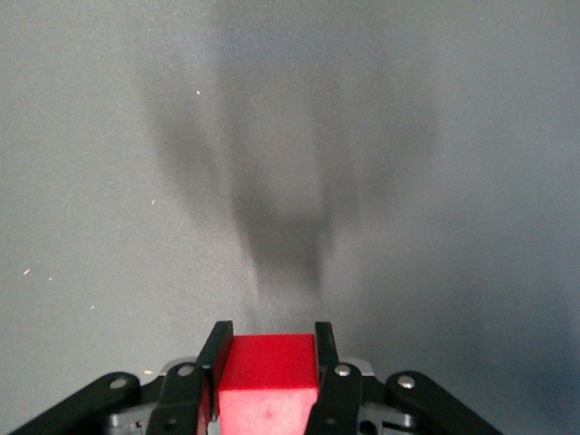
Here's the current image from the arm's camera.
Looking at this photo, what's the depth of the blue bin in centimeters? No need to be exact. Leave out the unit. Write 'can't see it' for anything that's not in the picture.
can't see it
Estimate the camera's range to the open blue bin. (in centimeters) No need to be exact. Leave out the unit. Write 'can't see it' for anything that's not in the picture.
can't see it
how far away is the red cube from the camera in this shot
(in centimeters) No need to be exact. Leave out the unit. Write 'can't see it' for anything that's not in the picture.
12
